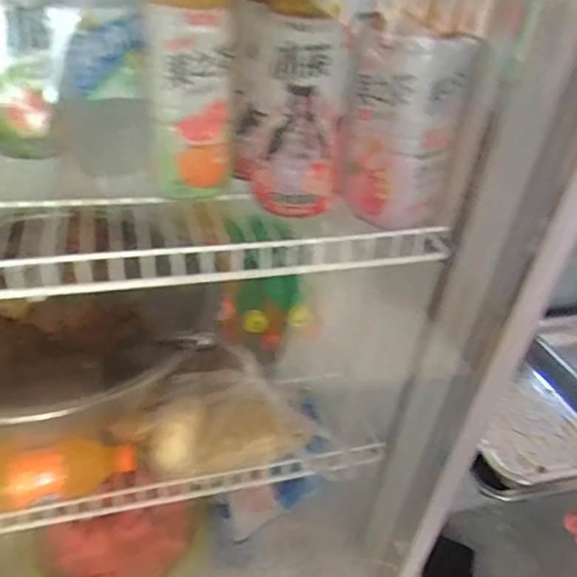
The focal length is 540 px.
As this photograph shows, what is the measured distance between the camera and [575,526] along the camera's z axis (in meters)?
0.687

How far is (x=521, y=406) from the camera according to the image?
874mm

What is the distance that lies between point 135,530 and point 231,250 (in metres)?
0.496

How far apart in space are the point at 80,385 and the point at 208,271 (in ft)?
0.986

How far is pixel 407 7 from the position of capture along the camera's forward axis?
2.072 metres

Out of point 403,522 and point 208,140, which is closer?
point 208,140

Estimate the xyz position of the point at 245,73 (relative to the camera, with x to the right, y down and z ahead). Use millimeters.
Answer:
(-39, -198, 501)

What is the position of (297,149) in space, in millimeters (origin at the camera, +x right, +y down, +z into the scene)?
(8, -124, 486)

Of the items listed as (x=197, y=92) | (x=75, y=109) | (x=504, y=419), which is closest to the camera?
(x=197, y=92)

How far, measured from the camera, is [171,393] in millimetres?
650

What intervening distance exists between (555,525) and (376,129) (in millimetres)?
788

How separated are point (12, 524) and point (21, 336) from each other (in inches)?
7.61

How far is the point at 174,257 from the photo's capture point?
1.397 ft

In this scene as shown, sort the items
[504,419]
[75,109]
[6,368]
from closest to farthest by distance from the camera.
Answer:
[75,109] < [6,368] < [504,419]

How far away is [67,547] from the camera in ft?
2.316

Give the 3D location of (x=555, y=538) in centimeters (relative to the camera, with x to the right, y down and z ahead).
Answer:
(44.1, 41.4, 90.1)

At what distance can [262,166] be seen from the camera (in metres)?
0.508

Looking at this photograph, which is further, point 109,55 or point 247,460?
point 247,460

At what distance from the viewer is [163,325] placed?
0.638 metres

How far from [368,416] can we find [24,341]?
0.426m

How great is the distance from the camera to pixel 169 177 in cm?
52.2

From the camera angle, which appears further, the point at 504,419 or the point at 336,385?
the point at 504,419

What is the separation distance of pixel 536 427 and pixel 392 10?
71.70 inches
